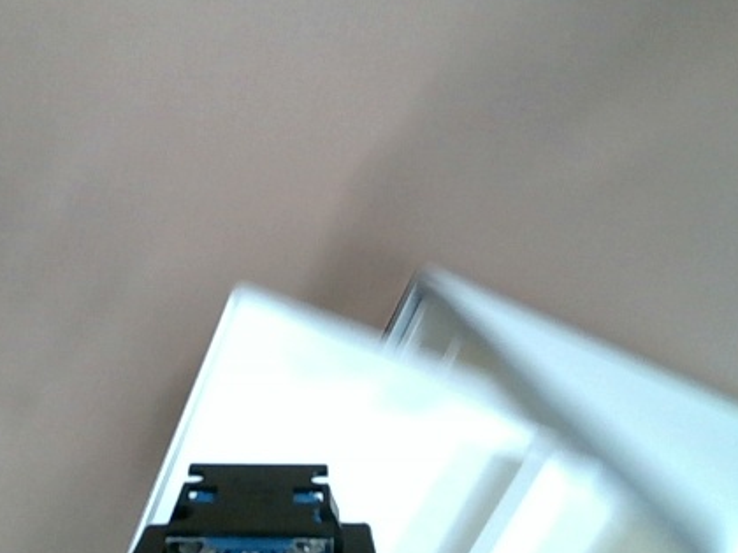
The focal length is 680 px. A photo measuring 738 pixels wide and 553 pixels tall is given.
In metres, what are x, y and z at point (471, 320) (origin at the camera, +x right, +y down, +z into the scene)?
(0.054, 0.024, 0.369)

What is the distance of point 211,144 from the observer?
0.39 metres

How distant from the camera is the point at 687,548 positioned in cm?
23.8

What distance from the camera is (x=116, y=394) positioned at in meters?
0.41

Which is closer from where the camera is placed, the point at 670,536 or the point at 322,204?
the point at 670,536

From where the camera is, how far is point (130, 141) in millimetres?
376

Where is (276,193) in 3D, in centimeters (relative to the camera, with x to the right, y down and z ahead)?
(-5.5, -4.8, 40.0)

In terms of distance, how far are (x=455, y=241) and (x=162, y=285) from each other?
181mm

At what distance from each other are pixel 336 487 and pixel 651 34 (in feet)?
1.04

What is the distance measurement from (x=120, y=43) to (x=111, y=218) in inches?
3.81

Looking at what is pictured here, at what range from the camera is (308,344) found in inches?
10.11

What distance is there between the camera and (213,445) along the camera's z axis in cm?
26.3

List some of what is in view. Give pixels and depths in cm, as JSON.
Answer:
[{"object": "white drawer", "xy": [332, 416], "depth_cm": 26.8}]

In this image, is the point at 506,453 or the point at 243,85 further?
the point at 243,85

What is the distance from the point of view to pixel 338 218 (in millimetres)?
411

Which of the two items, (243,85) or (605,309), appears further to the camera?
(605,309)

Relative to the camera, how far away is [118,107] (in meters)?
0.37

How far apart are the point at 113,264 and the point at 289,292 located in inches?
4.20
